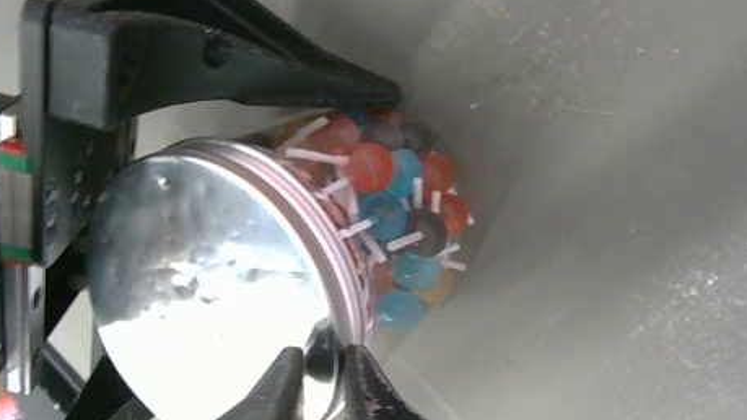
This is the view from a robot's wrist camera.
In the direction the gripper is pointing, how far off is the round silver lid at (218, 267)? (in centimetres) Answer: 2.1 cm
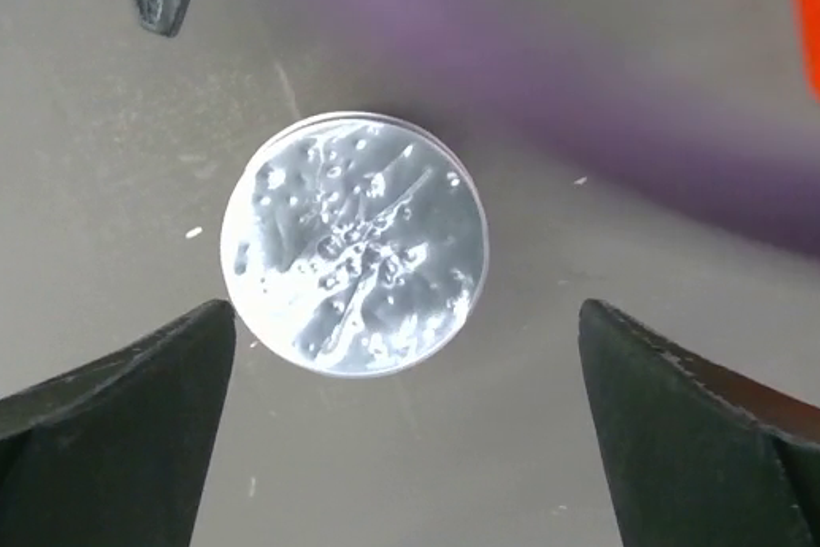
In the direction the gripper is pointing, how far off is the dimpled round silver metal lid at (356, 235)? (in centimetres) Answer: 4.2 cm
